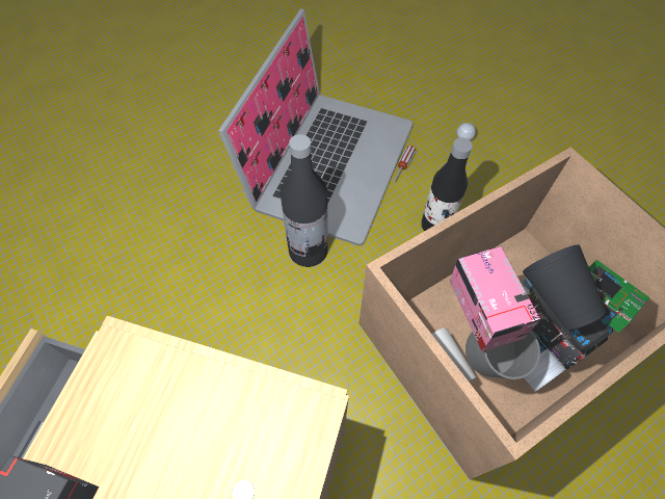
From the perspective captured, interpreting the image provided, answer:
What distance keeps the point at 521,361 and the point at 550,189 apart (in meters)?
0.307

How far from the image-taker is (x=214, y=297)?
2.989 feet

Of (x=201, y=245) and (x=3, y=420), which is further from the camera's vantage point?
(x=201, y=245)

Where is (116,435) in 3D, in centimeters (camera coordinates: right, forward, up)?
(-23.9, 55.3, -20.5)

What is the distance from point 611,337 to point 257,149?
0.720 m

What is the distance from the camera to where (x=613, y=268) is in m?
0.833

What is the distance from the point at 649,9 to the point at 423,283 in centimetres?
108.4

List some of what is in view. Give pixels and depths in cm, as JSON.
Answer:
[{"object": "box", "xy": [493, 298], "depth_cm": 67.0}, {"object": "cup", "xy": [567, 287], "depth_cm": 66.8}, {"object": "bottle", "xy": [448, 186], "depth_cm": 84.9}, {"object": "laptop", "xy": [334, 129], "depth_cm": 110.0}]

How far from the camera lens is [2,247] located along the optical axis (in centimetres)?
96.3

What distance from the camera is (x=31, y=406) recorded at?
0.776m

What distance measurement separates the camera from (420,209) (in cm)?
101.0

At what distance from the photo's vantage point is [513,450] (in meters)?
0.575

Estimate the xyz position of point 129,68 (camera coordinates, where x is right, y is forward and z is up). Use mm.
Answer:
(-494, 1216, 441)

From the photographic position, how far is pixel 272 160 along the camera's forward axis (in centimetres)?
101.5

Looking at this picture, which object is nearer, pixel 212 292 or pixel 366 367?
pixel 366 367

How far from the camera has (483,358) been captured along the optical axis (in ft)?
2.386

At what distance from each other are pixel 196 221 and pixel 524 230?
2.121 feet

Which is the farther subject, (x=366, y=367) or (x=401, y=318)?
(x=366, y=367)
